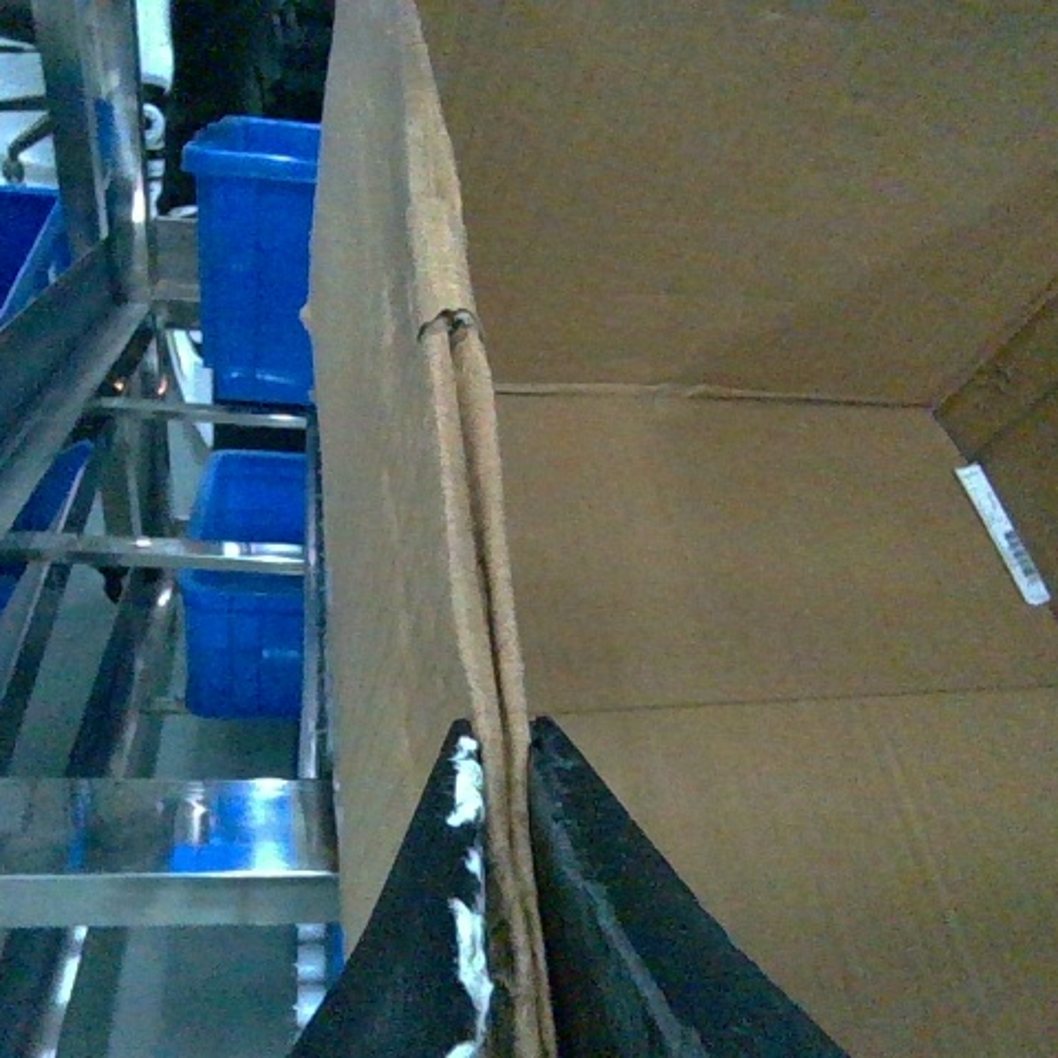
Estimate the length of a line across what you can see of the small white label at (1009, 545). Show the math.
Physical size ≈ 6.8 cm
Edge pixels: (966, 465), (1042, 605)
Size in the image = sqrt((1042 - 966)^2 + (605 - 465)^2) = 159 px
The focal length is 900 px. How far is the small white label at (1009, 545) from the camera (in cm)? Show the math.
Distance from the camera = focal length * physical size / size in the image = 900 * 6.8 / 159 = 38.5 cm
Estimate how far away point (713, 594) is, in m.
0.342
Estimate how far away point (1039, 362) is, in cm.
36.9
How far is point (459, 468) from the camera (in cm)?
10.1
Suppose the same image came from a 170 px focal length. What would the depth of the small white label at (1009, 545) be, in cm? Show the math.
Distance from the camera = focal length * physical size / size in the image = 170 * 6.8 / 159 = 7.3 cm
